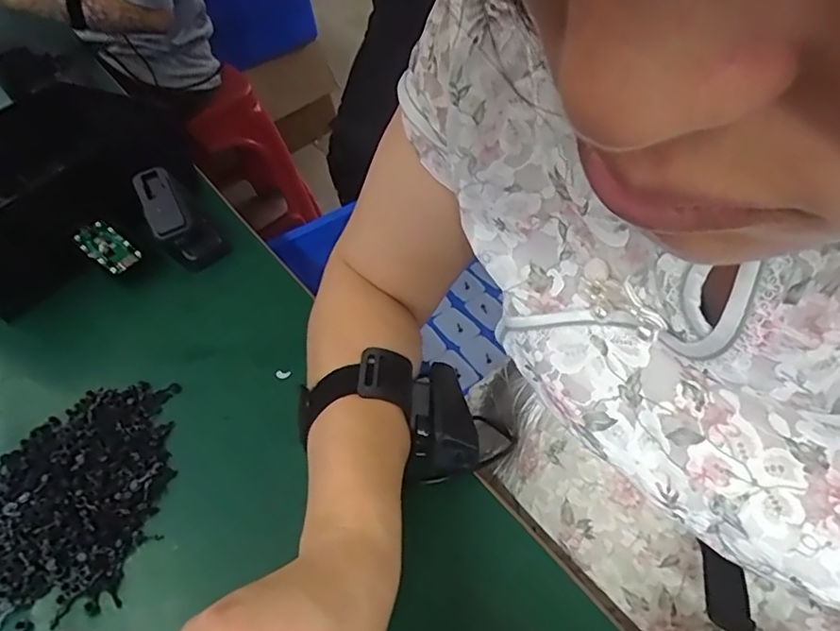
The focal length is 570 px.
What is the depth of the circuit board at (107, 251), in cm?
51.8
